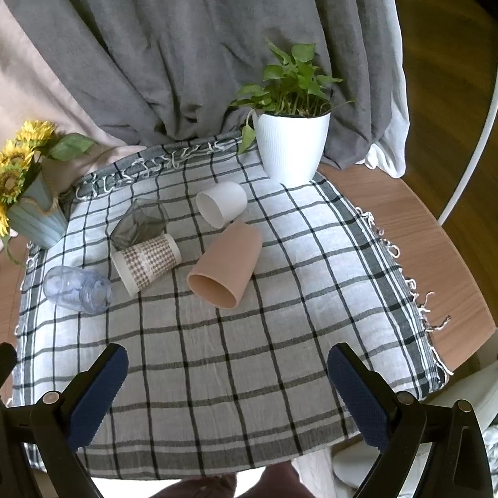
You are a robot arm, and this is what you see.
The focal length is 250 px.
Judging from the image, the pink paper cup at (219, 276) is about twelve centimetres long.
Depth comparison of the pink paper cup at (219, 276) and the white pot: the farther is the white pot.
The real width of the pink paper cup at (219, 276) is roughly seven centimetres.
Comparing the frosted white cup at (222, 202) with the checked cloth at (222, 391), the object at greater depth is the frosted white cup.
